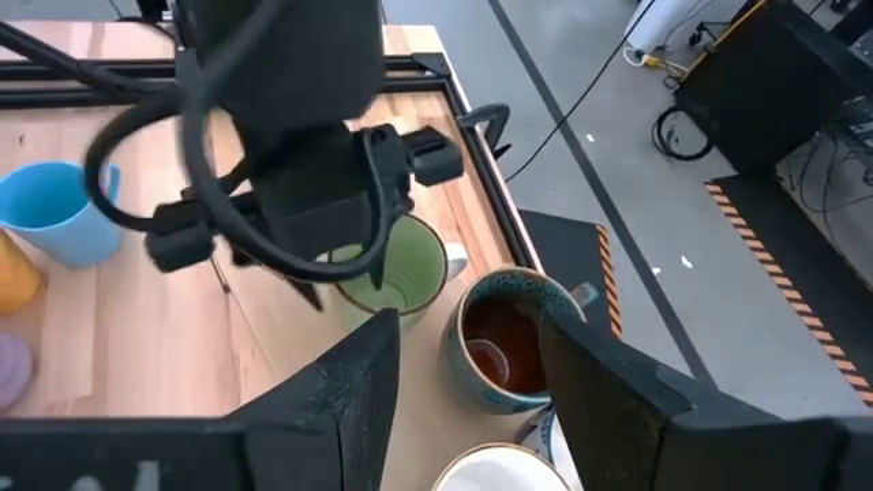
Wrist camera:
To be in line with the white mug located at (498, 471), the fingertips should slide three centimetres to the right.
The white mug located at (498, 471) lies ahead of the gripper tips, along the gripper axis, by ten centimetres.
Per the wrist feed, pointing the jaws at the white mug located at (498, 471) needs a move down.
